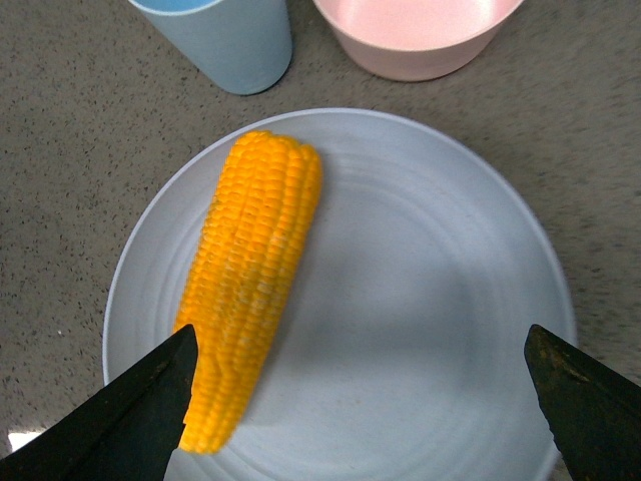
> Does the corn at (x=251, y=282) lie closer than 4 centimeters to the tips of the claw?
no
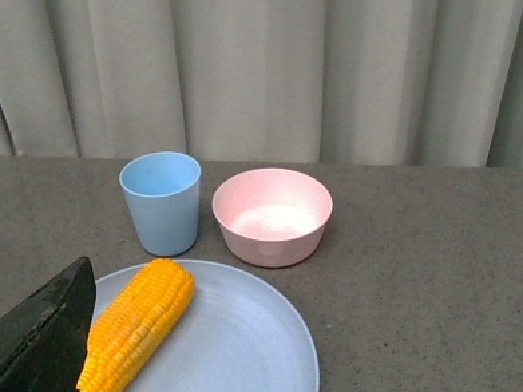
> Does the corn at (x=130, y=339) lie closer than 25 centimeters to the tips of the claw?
no
